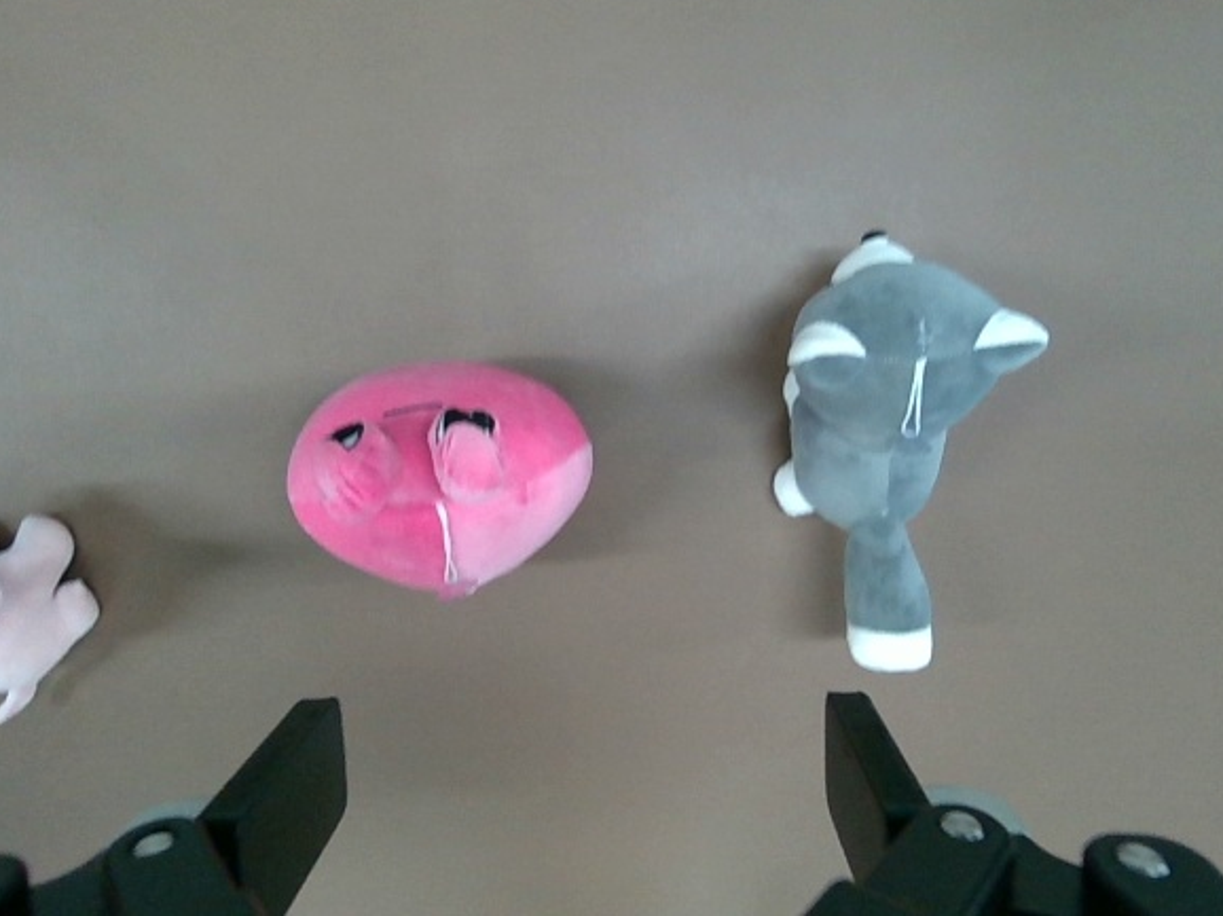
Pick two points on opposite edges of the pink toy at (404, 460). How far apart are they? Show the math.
True span ~ 16.7 cm
Endpoints: (305, 427), (568, 515)
Span in pixels = sqrt((568 - 305)**2 + (515 - 427)**2) = 277 px
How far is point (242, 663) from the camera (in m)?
0.63
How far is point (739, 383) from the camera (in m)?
0.60
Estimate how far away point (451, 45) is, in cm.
56.6
